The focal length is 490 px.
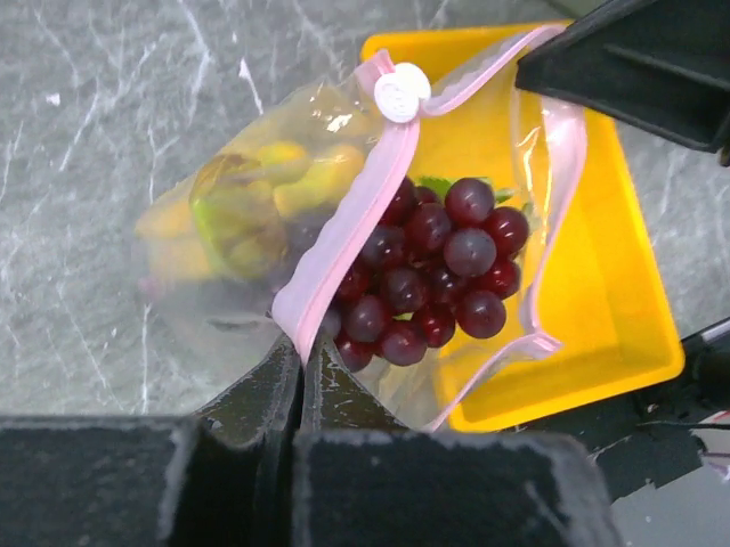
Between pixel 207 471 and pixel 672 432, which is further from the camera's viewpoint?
pixel 672 432

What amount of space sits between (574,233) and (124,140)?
1.543 feet

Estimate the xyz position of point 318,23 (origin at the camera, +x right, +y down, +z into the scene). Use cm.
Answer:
(-4.9, -26.3, 51.4)

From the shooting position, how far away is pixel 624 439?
1.725ft

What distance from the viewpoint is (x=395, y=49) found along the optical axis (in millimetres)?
468

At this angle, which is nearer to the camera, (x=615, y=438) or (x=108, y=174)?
(x=108, y=174)

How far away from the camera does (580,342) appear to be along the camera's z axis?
0.53 metres

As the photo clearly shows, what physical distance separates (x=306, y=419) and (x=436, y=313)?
0.426 feet

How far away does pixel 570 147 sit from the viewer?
0.23 meters

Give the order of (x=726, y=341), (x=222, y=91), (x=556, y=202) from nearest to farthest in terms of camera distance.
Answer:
(x=556, y=202) < (x=222, y=91) < (x=726, y=341)

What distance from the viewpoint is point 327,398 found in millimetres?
89

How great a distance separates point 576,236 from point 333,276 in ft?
1.56

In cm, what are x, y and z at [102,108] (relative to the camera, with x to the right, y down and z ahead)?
(-24.4, -15.3, 43.9)

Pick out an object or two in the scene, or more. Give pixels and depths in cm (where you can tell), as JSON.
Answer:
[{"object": "pink zipper", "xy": [350, 217]}, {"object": "white slider", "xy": [402, 91], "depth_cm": 15.2}]

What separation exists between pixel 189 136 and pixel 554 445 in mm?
481

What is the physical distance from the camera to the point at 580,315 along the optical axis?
0.54m

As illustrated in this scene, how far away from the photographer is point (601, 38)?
7.52 inches

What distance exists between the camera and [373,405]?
0.284 feet
